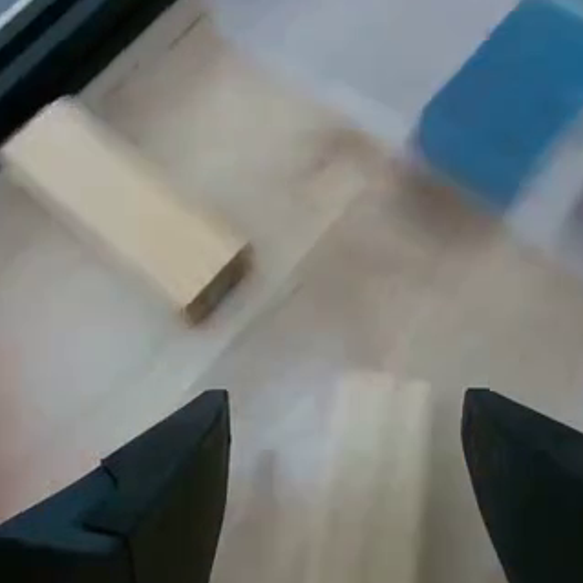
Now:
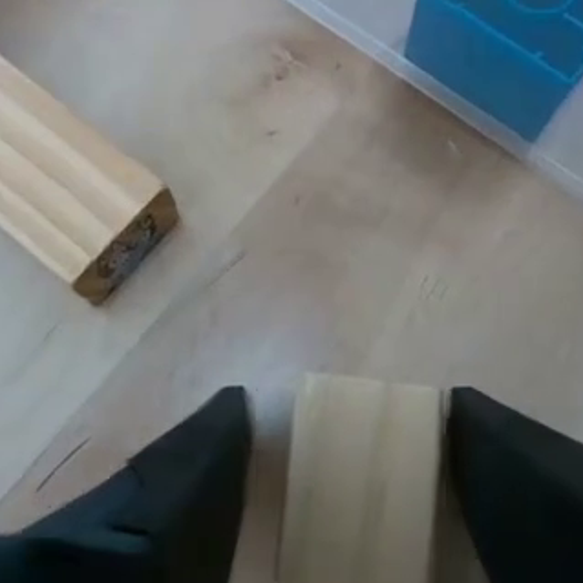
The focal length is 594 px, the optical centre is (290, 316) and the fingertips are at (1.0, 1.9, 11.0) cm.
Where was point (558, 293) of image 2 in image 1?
[526, 318]
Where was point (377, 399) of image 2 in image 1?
[388, 394]
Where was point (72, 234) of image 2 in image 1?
[185, 273]
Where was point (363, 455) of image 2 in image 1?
[376, 440]
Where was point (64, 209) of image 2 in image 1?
[180, 255]
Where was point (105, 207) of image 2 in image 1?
[208, 255]
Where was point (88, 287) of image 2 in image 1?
[193, 310]
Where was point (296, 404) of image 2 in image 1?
[334, 398]
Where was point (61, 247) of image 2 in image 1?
[179, 281]
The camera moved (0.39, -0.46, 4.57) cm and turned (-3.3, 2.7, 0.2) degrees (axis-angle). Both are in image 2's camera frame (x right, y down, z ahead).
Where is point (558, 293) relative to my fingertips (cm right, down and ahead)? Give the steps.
In image 1: (526, 318)
Lens distortion: small
Corrected for the turn = (526, 318) rotated by (3.3, -2.7, -0.2) degrees = (494, 283)
Shift in x = 494 - 558 = -64 px
Pixels from centre = 494 - 290 = 204 px
Depth = (focal length * move right - pixels from centre * move ahead) / shift = (594 * 0.39 - 204 * 4.57) / (-64) = (231.66 - 932.28) / (-64) = -700.62 / (-64) = 10.9 cm
Right of the camera = (x - centre x) * depth / focal length = (558 - 290) * 10.9 / 594 = 4.9 cm
Down from the camera = (y - centre y) * depth / focal length = (293 - 316) * 10.9 / 594 = -0.4 cm
Offset = (right, down, depth) - fingertips = (4.9, -0.4, 10.9) - (1.0, 1.9, 11.0) = (3.9, -2.3, -0.1) cm
Would the fingertips close on that exact spot? no
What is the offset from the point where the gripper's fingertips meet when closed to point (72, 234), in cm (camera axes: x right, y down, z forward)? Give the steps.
In image 1: (185, 273)
Lens distortion: small
Corrected for the turn = (185, 273) rotated by (3.3, -2.7, -0.2) degrees = (155, 238)
Shift in x = 155 - 72 = 83 px
Pixels from centre = 155 - 290 = -135 px
Depth = (focal length * move right - pixels from centre * move ahead) / shift = (594 * 0.39 - (-135) * 4.57) / 83 = (231.66 - (-616.95)) / 83 = 848.61 / 83 = 10.2 cm
Right of the camera = (x - centre x) * depth / focal length = (72 - 290) * 10.2 / 594 = -3.7 cm
Down from the camera = (y - centre y) * depth / focal length = (234 - 316) * 10.2 / 594 = -1.4 cm
Offset = (right, down, depth) - fingertips = (-3.7, -1.4, 10.2) - (1.0, 1.9, 11.0) = (-4.7, -3.3, -0.8) cm
Would the fingertips close on that exact spot? no
